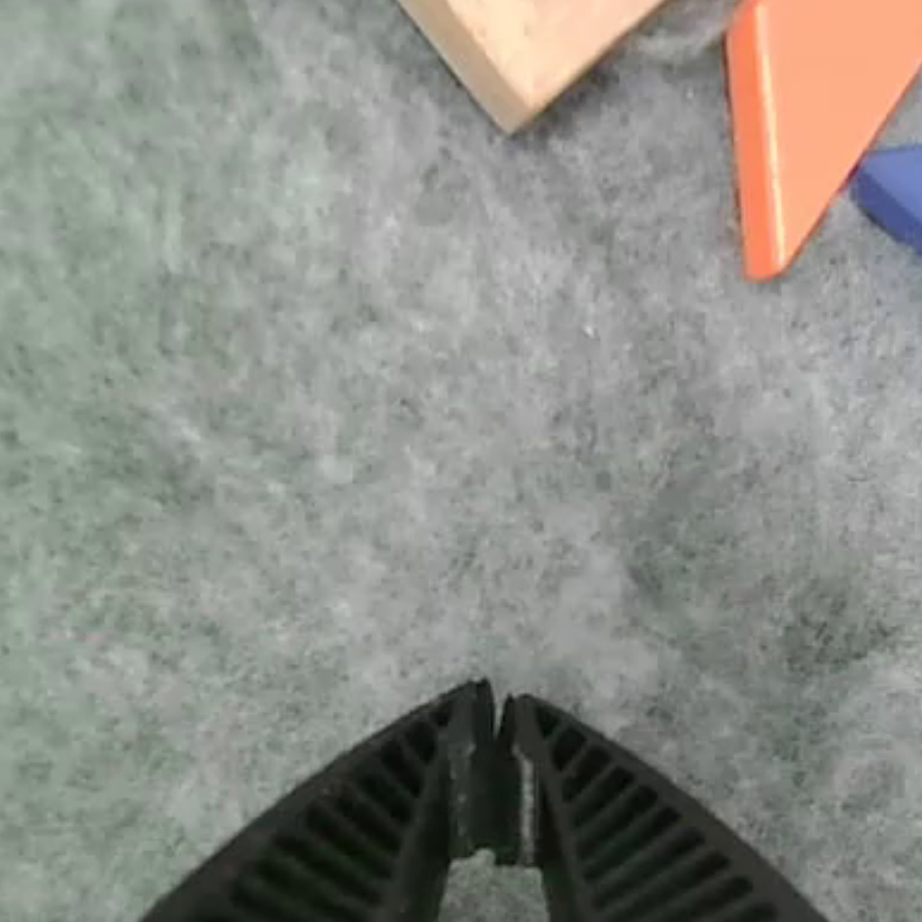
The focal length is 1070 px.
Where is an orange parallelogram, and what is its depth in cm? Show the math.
Location: (825, 86)
Edge pixels: (725, 45), (871, 143)
Size in the image = sqrt((871 - 725)**2 + (143 - 45)**2) = 176 px
Real size ~ 2.4 cm
Depth = focal length * real size / size in the image = 1070 * 2.4 / 176 = 14.6 cm
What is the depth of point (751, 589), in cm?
15.3
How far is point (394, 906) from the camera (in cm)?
9.3
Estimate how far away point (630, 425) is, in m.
0.14
